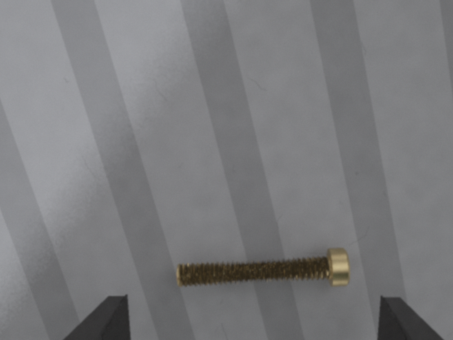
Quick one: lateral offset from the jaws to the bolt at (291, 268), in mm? 12 millimeters to the right
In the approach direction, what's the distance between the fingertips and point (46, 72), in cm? 1.5 centimeters
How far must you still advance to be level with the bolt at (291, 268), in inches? 0.2 inches
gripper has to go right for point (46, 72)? no
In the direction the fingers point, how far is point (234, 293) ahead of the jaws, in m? 0.014 meters
